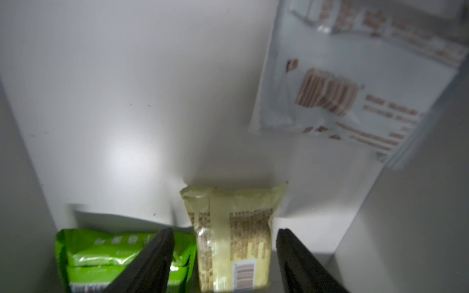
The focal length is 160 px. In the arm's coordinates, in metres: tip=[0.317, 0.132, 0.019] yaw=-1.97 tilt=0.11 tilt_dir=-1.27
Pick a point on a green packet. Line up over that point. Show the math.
Green packet: pixel (101, 251)
Spot straight below the gripper: (228, 237)
Gap right in the image ≈ -0.069 m
Gap up in the image ≈ -0.001 m
Image right, in the arm's axes = (cos(yaw), sin(yaw)) = (cos(-1.97), sin(-1.97)) = (-0.389, -0.921)
Image up, in the arm's axes = (-sin(yaw), cos(yaw)) = (0.921, -0.389)
Move = gap right × image right + gap up × image up = -0.069 × (-0.389, -0.921) + (-0.001) × (0.921, -0.389) = (0.026, 0.064) m
Goal = tip + move = (0.317, 0.132) + (0.026, 0.064) = (0.343, 0.196) m
Length of the move = √(0.026² + 0.064²) = 0.069 m
Already lined up (within 0.02 m)? 0.069 ≥ 0.02, so no
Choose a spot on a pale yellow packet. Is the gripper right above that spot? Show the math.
Pale yellow packet: pixel (236, 202)
Spot straight below the gripper: (228, 237)
Gap right in the image ≈ 0.003 m
Gap up in the image ≈ 0.027 m
Image right, in the arm's axes = (cos(yaw), sin(yaw)) = (cos(-1.97), sin(-1.97)) = (-0.389, -0.921)
Image up, in the arm's axes = (-sin(yaw), cos(yaw)) = (0.921, -0.389)
Move = gap right × image right + gap up × image up = 0.003 × (-0.389, -0.921) + 0.027 × (0.921, -0.389) = (0.024, -0.013) m
Goal = tip + move = (0.317, 0.132) + (0.024, -0.013) = (0.341, 0.119) m
Length of the move = √(0.024² + (-0.013)²) = 0.027 m
Lined up (within 0.02 m)? 0.027 ≥ 0.02, so no
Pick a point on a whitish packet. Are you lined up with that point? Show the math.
Whitish packet: pixel (342, 89)
Spot straight below the gripper: (228, 237)
Gap right in the image ≈ 0.040 m
Gap up in the image ≈ 0.079 m
Image right, in the arm's axes = (cos(yaw), sin(yaw)) = (cos(-1.97), sin(-1.97)) = (-0.389, -0.921)
Image up, in the arm's axes = (-sin(yaw), cos(yaw)) = (0.921, -0.389)
Move = gap right × image right + gap up × image up = 0.040 × (-0.389, -0.921) + 0.079 × (0.921, -0.389) = (0.057, -0.068) m
Goal = tip + move = (0.317, 0.132) + (0.057, -0.068) = (0.374, 0.064) m
Length of the move = √(0.057² + (-0.068)²) = 0.089 m
Lined up (within 0.02 m)? 0.089 ≥ 0.02, so no
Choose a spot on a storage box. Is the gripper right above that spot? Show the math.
Storage box: pixel (126, 102)
Spot straight below the gripper: (228, 237)
Gap right in the image ≈ -0.045 m
Gap up in the image ≈ 0.071 m
Image right, in the arm's axes = (cos(yaw), sin(yaw)) = (cos(-1.97), sin(-1.97)) = (-0.389, -0.921)
Image up, in the arm's axes = (-sin(yaw), cos(yaw)) = (0.921, -0.389)
Move = gap right × image right + gap up × image up = -0.045 × (-0.389, -0.921) + 0.071 × (0.921, -0.389) = (0.083, 0.014) m
Goal = tip + move = (0.317, 0.132) + (0.083, 0.014) = (0.400, 0.146) m
Length of the move = √(0.083² + 0.014²) = 0.084 m
Lined up (within 0.02 m)? 0.084 ≥ 0.02, so no
